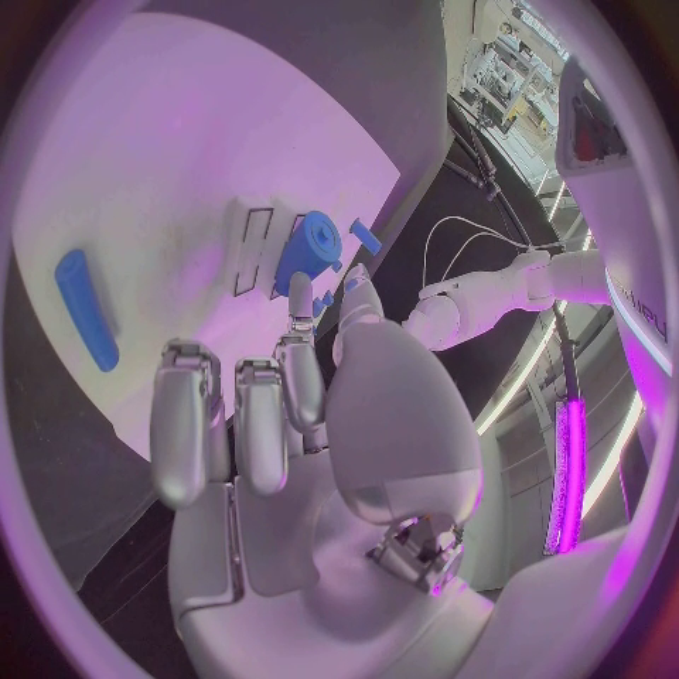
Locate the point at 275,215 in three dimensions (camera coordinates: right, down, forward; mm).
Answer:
(-37, -62, 108)

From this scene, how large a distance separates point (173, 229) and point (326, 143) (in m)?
0.112

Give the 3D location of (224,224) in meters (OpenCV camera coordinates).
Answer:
(-0.064, -0.054, 0.094)

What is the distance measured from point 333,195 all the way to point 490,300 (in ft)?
1.142

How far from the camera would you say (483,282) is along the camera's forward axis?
0.311 metres

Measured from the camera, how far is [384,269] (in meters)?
0.774

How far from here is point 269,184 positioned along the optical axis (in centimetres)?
10.3

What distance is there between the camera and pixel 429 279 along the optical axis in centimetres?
70.2

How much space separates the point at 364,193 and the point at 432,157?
32.1 cm

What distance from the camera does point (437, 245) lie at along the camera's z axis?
2.072 ft

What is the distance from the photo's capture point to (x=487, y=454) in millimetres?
1672

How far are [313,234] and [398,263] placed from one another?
0.706 meters

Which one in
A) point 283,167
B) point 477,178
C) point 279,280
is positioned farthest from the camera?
point 477,178

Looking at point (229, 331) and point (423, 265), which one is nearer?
point (229, 331)

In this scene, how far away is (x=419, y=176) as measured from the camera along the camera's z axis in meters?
0.369

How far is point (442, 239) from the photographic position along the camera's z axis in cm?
61.5

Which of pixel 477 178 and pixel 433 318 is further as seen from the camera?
pixel 477 178

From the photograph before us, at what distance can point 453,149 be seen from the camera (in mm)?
485

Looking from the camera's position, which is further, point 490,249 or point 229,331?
point 490,249

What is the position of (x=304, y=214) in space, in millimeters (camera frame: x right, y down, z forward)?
(-20, -69, 121)

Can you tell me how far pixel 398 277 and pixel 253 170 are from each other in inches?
29.63

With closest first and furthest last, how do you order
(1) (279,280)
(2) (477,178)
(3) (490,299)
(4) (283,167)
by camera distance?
(4) (283,167) < (1) (279,280) < (3) (490,299) < (2) (477,178)

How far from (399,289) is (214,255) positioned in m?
0.772
